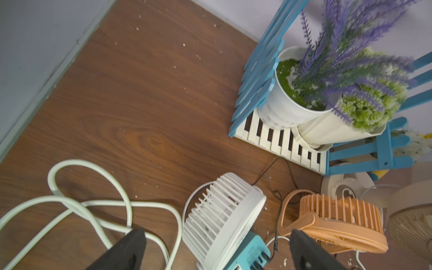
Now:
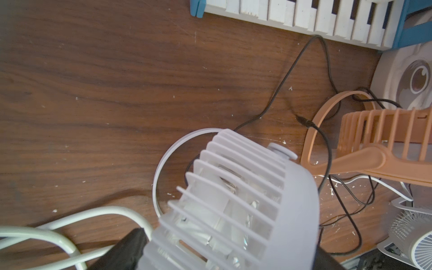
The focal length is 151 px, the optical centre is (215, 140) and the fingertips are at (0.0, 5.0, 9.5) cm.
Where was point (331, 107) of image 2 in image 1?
[294, 194]
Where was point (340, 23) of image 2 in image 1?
[293, 155]
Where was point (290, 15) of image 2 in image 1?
[268, 146]
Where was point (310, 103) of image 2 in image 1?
[282, 189]
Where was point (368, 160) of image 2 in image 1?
[307, 220]
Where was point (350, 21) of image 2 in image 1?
[298, 155]
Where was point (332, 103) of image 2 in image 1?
[294, 192]
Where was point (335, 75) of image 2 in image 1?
[296, 179]
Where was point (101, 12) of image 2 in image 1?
[194, 125]
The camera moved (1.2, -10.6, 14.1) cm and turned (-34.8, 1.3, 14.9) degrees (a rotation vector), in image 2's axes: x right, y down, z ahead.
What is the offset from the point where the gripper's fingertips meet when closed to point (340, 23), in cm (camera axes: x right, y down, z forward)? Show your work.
Same point in image 1: (293, 155)
Lens distortion: small
Without the rotation = (293, 155) rotated by (34.8, -1.3, -14.9) degrees = (291, 31)
Disparity in x = 291 - 340 = -49 px
Pixels from centre = 291 - 215 = 76 px
Depth = (focal length * move right - pixels from centre * move ahead) / disparity = (151 * 1.2 - 76 * 14.1) / (-49) = (181.2 - 1071.6) / (-49) = -890.4 / (-49) = 18.2 cm
Right of the camera ~ 15.0 cm
Down from the camera ~ -13.3 cm
Offset = (right, down, depth) - fingertips = (15.0, -13.3, 18.2) - (0.0, 5.0, 9.5) = (15.0, -18.3, 8.7) cm
If I closed now, would that point be between the fingertips? no
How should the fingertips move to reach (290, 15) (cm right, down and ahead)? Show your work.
Same point in image 1: (268, 146)
Lens distortion: small
Without the rotation = (268, 146) rotated by (34.8, -1.3, -14.9) degrees = (261, 27)
Disparity in x = 261 - 290 = -29 px
Pixels from centre = 261 - 215 = 46 px
Depth = (focal length * move right - pixels from centre * move ahead) / disparity = (151 * 1.2 - 46 * 14.1) / (-29) = (181.2 - 648.6) / (-29) = -467.4 / (-29) = 16.1 cm
Right of the camera ~ 8.0 cm
Down from the camera ~ -12.5 cm
Offset = (right, down, depth) - fingertips = (8.0, -12.5, 16.1) - (0.0, 5.0, 9.5) = (8.0, -17.5, 6.6) cm
If I closed now, would that point be between the fingertips? no
